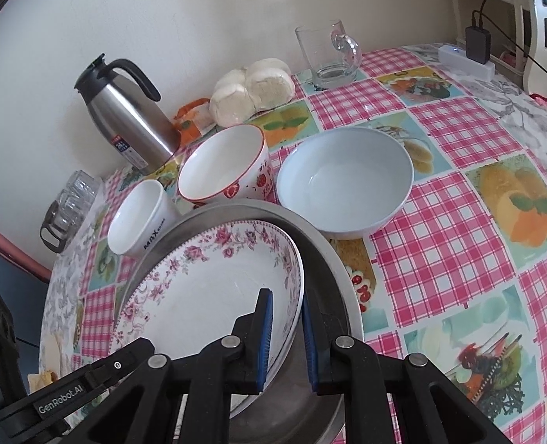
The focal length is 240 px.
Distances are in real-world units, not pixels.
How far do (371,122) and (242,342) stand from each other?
29.8 centimetres

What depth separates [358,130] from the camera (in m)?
0.205

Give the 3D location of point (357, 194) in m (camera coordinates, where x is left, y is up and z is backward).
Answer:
(-0.074, 0.025, -0.202)

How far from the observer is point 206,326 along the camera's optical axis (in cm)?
16.2

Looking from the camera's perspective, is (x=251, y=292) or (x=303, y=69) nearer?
(x=251, y=292)

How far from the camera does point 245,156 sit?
286 mm

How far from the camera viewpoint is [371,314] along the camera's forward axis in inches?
6.63

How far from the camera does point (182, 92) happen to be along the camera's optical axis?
49.0cm

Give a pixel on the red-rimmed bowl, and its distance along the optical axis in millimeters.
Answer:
(226, 168), 305 millimeters

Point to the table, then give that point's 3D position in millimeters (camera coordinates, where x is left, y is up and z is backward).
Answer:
[456, 231], at (-161, -6, -168)

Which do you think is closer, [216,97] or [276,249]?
[276,249]

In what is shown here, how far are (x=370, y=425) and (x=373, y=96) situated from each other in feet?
1.246

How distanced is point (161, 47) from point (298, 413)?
0.640m

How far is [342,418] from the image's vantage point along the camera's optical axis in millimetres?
92

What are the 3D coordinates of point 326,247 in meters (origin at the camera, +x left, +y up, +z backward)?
(-0.033, -0.016, -0.146)

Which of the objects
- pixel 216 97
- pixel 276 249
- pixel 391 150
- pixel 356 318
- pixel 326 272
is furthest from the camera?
pixel 216 97

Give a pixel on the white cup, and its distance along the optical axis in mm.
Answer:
(138, 217), 330 mm

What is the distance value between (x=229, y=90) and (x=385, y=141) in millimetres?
275

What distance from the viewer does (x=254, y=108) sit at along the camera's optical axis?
0.379 metres

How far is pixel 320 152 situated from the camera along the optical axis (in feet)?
0.727

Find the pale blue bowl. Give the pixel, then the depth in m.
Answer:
(345, 183), 0.212 m
